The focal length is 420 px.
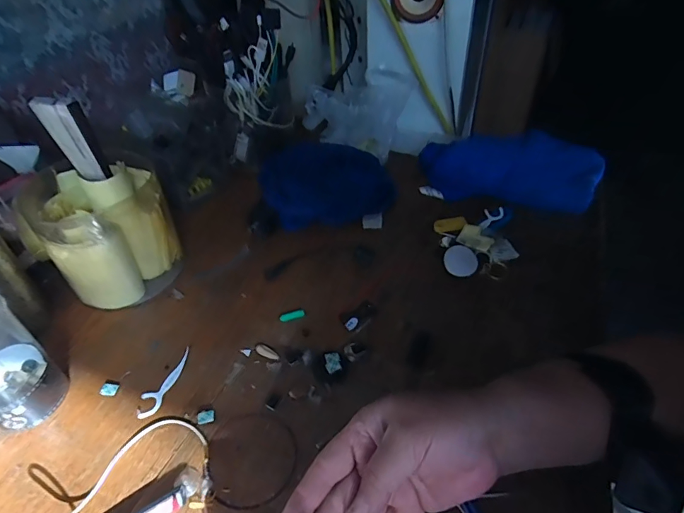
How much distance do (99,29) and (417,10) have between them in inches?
17.97

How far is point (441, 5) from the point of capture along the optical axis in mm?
576

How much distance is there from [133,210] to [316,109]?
0.33 metres

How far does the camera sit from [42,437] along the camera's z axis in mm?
356

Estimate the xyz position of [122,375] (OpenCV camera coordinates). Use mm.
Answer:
(-205, 111, 397)

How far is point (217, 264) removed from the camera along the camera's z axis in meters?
0.50

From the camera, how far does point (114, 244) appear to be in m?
0.42

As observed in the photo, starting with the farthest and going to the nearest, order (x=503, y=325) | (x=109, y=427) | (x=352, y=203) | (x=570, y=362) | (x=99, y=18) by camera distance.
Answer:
(x=99, y=18) → (x=352, y=203) → (x=503, y=325) → (x=109, y=427) → (x=570, y=362)

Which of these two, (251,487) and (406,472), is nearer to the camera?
(406,472)

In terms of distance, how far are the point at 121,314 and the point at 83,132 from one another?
18.8cm

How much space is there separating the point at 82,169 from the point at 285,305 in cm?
23.6

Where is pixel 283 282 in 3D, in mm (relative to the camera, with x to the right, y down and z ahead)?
(-65, 29, 476)

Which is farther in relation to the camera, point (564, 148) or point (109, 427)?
point (564, 148)

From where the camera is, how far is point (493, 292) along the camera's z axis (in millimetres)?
454

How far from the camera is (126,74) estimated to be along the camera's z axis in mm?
665

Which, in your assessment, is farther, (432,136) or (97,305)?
(432,136)

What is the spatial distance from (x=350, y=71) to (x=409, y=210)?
32.6 centimetres

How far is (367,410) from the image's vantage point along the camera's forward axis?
263 mm

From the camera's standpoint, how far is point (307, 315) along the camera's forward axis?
440mm

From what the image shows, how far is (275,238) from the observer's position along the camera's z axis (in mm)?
525

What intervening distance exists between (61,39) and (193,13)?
248 millimetres

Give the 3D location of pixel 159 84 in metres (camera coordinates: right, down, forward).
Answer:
(-0.303, -0.285, 0.703)

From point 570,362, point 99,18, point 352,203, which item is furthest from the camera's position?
point 99,18
